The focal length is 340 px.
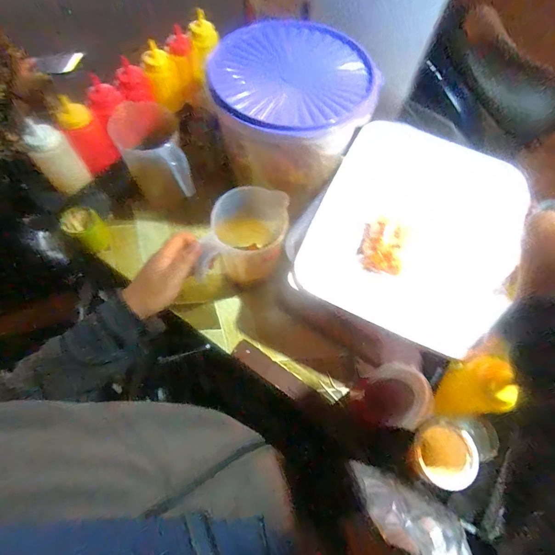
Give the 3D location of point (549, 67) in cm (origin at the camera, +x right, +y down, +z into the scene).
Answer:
(87.9, -67.7, 108.5)

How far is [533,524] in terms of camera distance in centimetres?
20.6

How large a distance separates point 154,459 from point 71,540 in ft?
0.330

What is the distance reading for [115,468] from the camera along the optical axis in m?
0.248

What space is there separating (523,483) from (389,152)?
1.775ft

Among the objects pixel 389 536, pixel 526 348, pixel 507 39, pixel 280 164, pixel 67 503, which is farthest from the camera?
pixel 507 39

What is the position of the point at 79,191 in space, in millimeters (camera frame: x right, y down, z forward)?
(-357, -156, 608)

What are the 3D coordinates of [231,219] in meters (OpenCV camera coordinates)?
(-0.073, -0.092, 0.531)

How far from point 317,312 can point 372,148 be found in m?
0.316

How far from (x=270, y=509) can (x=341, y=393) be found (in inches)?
9.27

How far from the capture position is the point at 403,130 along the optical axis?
59.2 centimetres

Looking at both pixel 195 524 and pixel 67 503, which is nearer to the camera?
pixel 67 503

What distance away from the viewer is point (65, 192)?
1.968ft

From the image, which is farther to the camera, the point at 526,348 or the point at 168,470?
the point at 168,470

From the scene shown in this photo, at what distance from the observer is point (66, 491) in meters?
0.209

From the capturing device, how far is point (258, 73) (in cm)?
49.8

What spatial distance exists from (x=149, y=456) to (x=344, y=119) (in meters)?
0.454

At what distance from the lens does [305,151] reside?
532 millimetres

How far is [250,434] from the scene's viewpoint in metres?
0.396

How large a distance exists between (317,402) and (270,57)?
0.538 m

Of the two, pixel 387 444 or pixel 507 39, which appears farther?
pixel 507 39

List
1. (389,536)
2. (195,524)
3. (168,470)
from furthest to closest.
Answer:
(389,536)
(168,470)
(195,524)

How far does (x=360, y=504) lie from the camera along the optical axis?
0.407m
